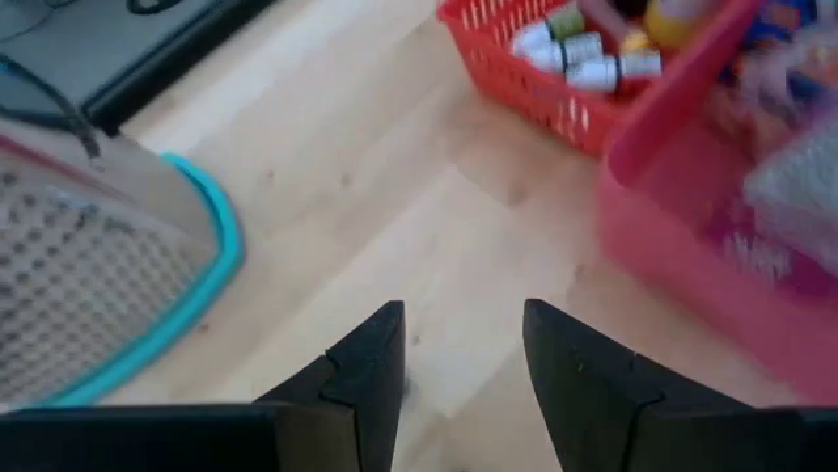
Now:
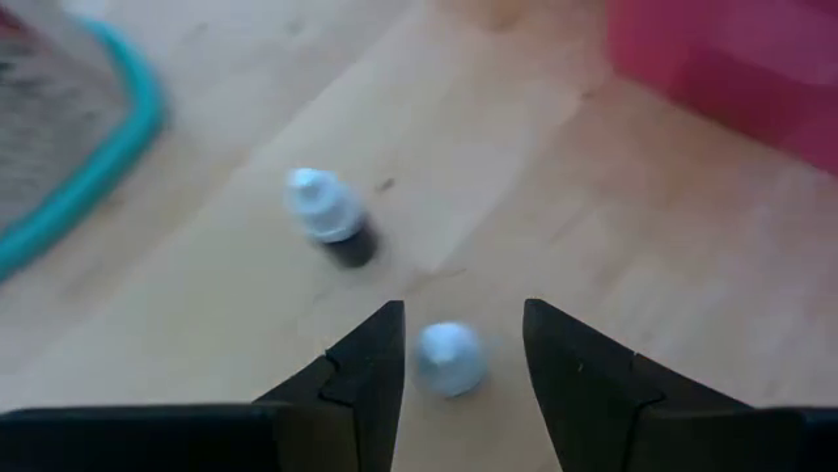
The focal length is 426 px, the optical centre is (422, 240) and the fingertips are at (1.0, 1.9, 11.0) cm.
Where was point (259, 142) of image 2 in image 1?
[320, 281]
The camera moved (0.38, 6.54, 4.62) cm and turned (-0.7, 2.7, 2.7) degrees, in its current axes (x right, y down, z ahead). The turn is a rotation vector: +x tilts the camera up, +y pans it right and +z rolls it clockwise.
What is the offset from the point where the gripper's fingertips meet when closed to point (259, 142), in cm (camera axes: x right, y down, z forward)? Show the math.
Match in image 1: (320, 281)
Lens distortion: small
Corrected for the turn = (320, 281) rotated by (0.7, -2.7, -2.7) degrees = (301, 282)
Shift in y = 282 - 142 = 140 px
Pixels from centre = 282 - 240 = 42 px
Depth = (focal length · move down - pixels from centre · move ahead) / shift = (426 · 6.54 - 42 · 4.62) / 140 = (2786.04 - 194.04) / 140 = 2592 / 140 = 18.5 cm
Right of the camera = (x - centre x) · depth / focal length = (259 - 422) · 18.5 / 426 = -7.1 cm
Down from the camera = (y - centre y) · depth / focal length = (142 - 240) · 18.5 / 426 = -4.3 cm
Offset = (right, down, depth) - fingertips = (-7.1, -4.3, 18.5) - (1.0, 1.9, 11.0) = (-8.1, -6.2, 7.5) cm
Between the fingers? no
